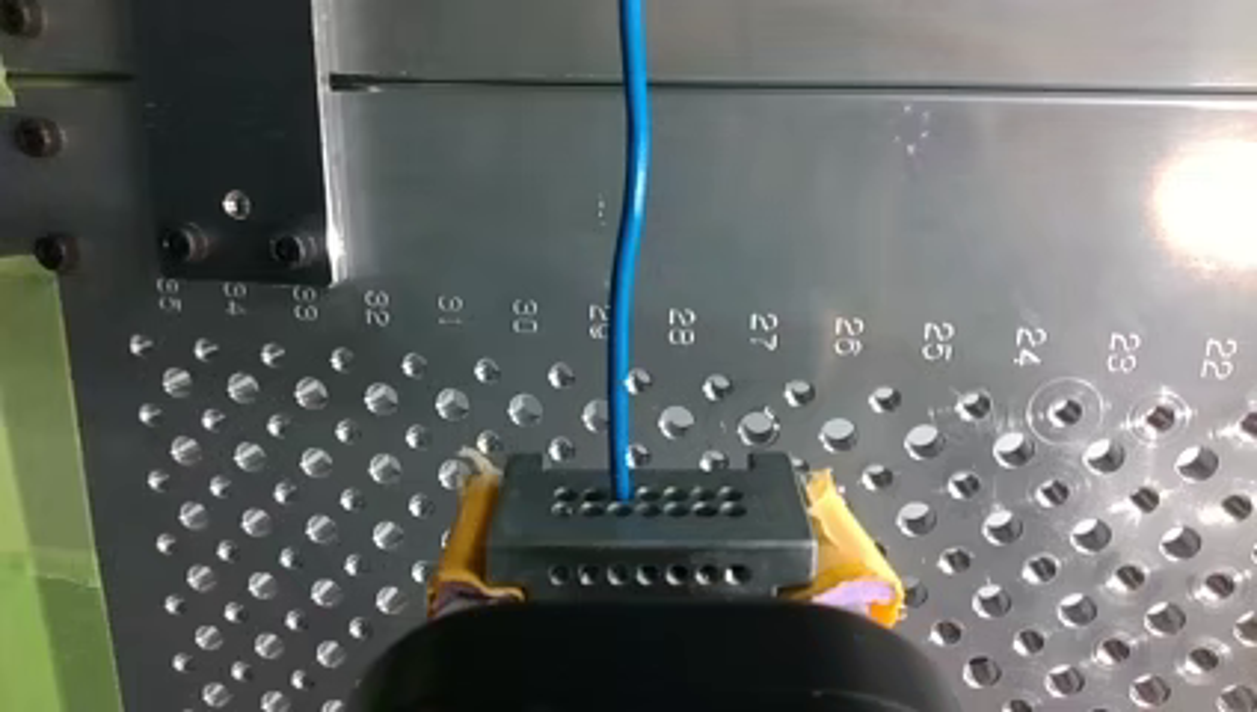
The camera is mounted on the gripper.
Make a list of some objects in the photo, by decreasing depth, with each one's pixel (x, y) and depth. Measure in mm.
green tape: [54, 630], 281 mm
black screw: [60, 253], 242 mm
black screw: [34, 137], 236 mm
black screw: [182, 244], 231 mm
black screw: [292, 250], 226 mm
black metal bracket: [229, 90], 220 mm

